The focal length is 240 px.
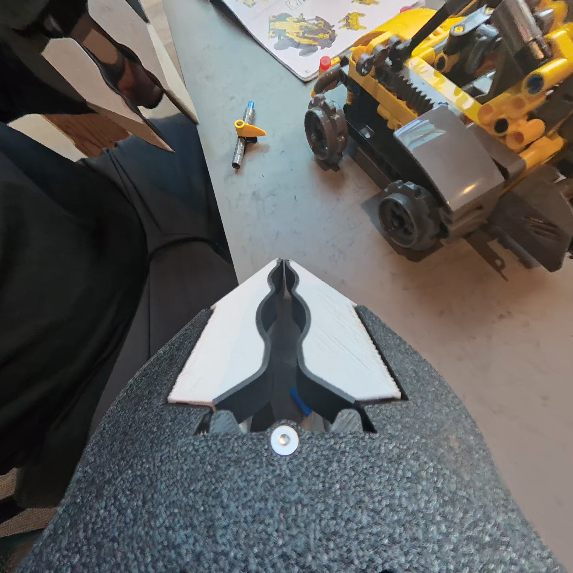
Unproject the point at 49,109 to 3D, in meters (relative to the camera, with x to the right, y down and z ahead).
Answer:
(-0.293, -0.219, 0.298)

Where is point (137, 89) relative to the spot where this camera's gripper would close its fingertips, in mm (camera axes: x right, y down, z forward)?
(-139, -171, 72)

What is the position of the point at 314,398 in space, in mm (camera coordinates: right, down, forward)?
(8, 34, 72)

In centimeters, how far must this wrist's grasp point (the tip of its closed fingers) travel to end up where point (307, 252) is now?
1.8

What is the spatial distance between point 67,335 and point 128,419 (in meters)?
0.21

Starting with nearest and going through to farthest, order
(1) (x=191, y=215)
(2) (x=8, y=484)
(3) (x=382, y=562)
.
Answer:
(3) (x=382, y=562)
(1) (x=191, y=215)
(2) (x=8, y=484)

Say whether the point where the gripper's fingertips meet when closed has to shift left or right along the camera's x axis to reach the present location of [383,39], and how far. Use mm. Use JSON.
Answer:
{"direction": "right", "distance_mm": 46}

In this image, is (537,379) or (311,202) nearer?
(537,379)

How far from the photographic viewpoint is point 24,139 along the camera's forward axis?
0.23 m

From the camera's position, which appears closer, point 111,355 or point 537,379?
point 537,379

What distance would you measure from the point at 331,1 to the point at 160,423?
1.155 ft

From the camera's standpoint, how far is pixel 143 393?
65 mm

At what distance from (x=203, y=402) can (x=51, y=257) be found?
227 mm

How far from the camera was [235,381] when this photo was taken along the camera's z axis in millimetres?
68

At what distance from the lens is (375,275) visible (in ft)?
0.48

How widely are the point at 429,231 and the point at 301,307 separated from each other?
0.08 m

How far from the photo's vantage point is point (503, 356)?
124mm

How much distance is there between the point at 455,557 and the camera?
0.123ft

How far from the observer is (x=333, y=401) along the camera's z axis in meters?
0.07

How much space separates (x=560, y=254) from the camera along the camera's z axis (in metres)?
0.10

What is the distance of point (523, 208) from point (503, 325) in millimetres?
60

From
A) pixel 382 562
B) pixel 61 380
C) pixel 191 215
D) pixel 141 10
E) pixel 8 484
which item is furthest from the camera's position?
pixel 8 484

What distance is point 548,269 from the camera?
10.8cm

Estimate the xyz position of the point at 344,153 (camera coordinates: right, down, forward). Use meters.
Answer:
(0.043, -0.098, 0.177)

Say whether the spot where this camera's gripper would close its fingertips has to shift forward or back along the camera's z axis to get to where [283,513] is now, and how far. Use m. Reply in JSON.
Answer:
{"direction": "back", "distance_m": 0.111}

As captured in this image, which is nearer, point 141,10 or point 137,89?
point 141,10

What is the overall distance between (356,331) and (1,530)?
0.66 meters
